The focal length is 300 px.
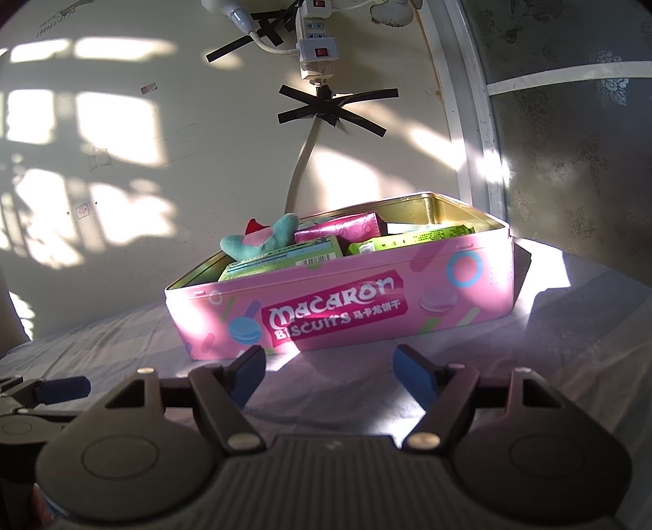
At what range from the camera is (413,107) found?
1.665 feet

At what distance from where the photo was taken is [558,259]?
27.7 cm

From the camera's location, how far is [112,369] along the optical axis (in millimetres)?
261

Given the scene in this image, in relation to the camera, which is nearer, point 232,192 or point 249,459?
point 249,459

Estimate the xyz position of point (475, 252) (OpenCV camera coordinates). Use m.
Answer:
(0.101, -0.020, 0.202)

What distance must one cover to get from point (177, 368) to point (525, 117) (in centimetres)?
60.9

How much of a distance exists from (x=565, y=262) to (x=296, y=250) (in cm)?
29.7

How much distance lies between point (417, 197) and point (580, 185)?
0.277 m

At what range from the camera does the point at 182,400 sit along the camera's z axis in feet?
0.269

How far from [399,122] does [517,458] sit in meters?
0.581

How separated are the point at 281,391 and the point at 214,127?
0.447 metres

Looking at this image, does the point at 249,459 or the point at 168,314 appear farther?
the point at 168,314

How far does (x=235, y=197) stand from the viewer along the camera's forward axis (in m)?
0.490

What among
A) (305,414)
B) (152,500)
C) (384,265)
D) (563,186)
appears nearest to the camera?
(152,500)

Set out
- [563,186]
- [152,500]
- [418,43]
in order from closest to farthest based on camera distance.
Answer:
[152,500] < [563,186] < [418,43]

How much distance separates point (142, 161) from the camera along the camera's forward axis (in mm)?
424

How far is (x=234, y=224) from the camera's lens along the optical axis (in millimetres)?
503

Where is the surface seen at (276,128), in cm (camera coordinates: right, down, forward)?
(-10.0, -26.0, 46.8)

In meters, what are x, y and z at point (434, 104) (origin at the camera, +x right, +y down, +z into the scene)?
(0.199, -0.352, 0.514)

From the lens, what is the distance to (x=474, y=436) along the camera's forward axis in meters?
0.054

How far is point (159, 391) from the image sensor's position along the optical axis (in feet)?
0.238

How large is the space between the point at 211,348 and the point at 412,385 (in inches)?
7.81

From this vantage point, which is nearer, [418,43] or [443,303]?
[443,303]
